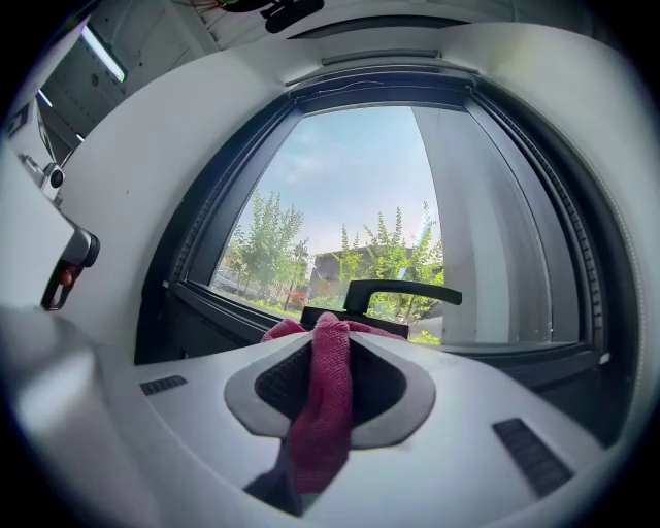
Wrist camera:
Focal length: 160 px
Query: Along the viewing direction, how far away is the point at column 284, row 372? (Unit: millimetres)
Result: 62
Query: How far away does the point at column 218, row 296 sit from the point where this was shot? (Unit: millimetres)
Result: 198
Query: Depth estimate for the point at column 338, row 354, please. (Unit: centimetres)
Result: 8
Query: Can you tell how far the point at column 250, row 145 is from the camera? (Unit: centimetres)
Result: 33
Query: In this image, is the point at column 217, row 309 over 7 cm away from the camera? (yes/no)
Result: Yes
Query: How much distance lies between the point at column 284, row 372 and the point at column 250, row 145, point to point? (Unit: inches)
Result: 19
